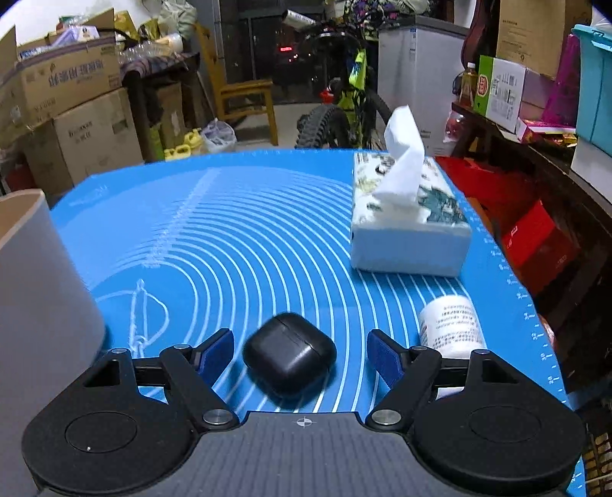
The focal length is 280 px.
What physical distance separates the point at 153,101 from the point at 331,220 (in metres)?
1.268

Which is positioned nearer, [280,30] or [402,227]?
[402,227]

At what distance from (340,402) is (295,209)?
20.6 cm

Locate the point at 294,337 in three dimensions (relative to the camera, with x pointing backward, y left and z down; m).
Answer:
(-0.148, 0.006, 0.037)

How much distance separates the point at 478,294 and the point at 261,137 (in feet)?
6.761

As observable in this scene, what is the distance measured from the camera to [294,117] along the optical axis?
230.4 centimetres

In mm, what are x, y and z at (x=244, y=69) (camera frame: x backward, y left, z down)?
(-2304, 615, -1985)

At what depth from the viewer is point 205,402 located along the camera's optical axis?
6.2 cm

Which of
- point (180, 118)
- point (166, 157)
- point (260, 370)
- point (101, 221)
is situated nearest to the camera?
point (260, 370)

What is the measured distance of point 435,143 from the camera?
115.7 centimetres

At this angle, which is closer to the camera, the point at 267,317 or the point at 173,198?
the point at 267,317

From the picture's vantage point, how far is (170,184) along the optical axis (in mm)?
372

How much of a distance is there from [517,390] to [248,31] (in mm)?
3161

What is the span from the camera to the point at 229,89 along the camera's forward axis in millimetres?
1516

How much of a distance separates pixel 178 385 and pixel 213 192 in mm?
314

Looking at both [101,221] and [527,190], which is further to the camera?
[527,190]

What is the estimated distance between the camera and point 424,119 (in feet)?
3.594

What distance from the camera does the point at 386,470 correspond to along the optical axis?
42 mm

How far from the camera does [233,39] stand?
188.5cm

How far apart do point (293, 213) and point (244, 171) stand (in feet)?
0.452

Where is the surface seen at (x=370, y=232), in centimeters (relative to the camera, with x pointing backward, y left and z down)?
(-19.6, -4.5, -2.5)

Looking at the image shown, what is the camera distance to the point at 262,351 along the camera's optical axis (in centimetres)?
14.6

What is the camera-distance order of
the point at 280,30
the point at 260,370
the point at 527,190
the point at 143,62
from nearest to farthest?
the point at 260,370
the point at 527,190
the point at 143,62
the point at 280,30
